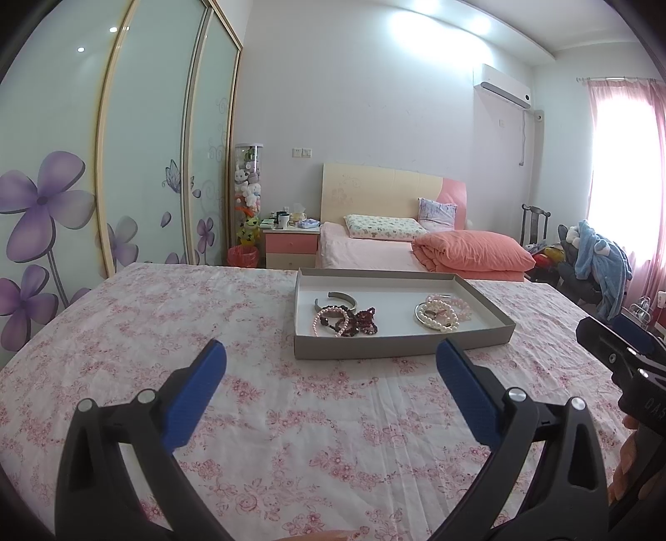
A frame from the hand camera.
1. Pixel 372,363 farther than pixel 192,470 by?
0.15 m
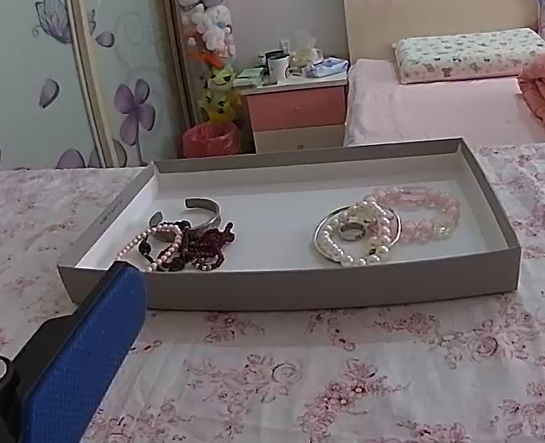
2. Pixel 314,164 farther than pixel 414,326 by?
0.20 m
